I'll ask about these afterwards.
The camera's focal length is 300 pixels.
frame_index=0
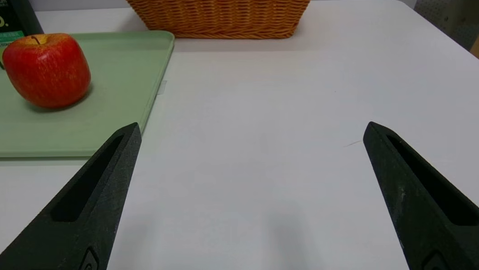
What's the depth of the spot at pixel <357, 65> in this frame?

38.0 cm.

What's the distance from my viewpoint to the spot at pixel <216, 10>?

41.3 cm.

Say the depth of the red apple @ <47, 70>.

27.7 cm.

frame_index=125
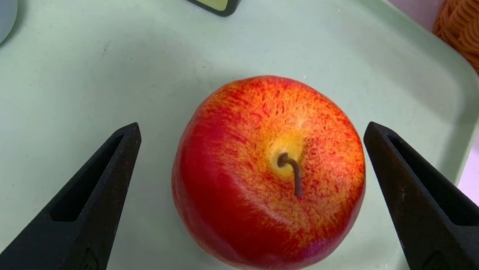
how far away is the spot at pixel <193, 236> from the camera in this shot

11.5 cm.

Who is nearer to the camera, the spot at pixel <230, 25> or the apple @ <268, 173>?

The apple @ <268, 173>.

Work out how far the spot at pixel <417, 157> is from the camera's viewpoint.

9.7 cm.

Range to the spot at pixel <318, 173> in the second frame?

10.3 cm.

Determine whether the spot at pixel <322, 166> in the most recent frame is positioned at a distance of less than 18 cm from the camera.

Yes.

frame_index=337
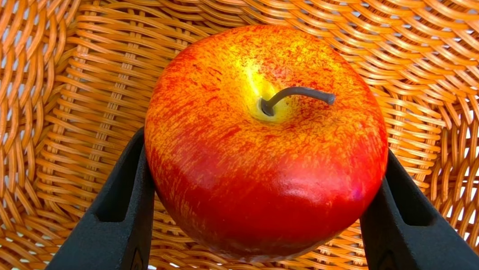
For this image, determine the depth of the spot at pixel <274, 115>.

8.6 cm.

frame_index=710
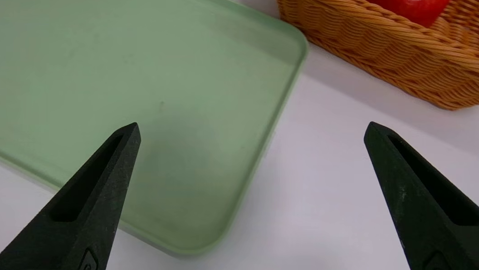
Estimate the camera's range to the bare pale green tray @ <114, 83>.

28.7 cm.

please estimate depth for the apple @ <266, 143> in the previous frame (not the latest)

7.5 cm.

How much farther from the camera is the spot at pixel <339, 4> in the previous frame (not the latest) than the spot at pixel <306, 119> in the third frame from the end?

3.5 cm.

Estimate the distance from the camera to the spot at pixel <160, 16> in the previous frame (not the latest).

16.4 cm.

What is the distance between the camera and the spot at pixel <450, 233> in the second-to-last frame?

7.5 cm.

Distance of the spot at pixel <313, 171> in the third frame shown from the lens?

7.2 cm.

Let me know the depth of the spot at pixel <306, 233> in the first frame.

20.3 cm.

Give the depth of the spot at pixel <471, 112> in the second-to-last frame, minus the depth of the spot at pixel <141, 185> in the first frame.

-6.7 cm.

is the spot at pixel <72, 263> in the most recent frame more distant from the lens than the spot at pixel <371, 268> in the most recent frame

No.

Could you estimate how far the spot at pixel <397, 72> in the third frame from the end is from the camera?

21.1 cm.

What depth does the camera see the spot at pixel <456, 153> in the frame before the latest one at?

17.6 cm.

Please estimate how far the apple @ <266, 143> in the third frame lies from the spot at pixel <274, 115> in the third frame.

1.4 cm.

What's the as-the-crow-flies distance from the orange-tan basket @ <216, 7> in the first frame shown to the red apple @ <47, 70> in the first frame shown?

23.2 cm.

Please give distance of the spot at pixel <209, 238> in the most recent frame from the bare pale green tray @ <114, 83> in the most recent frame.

17.4 cm.

